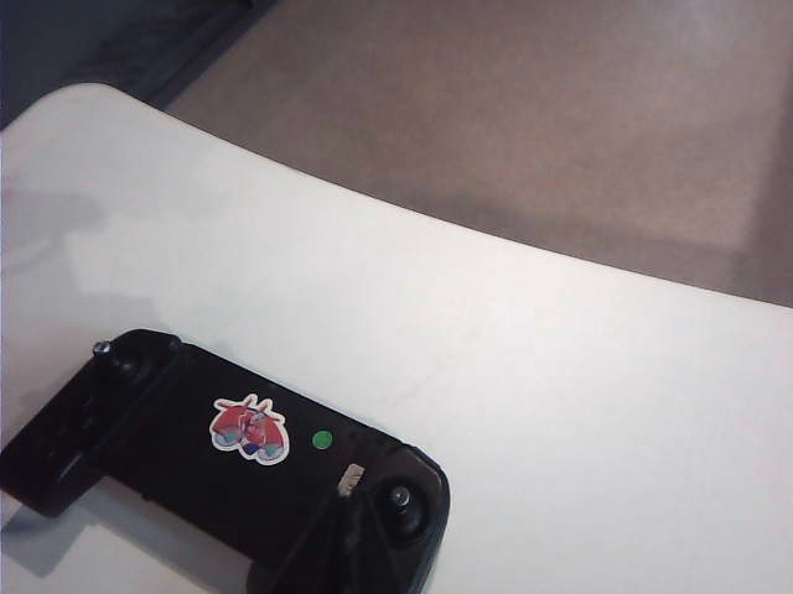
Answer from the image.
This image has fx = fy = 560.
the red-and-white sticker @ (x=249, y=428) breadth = 4 cm.
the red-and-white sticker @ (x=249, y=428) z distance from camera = 29 cm.
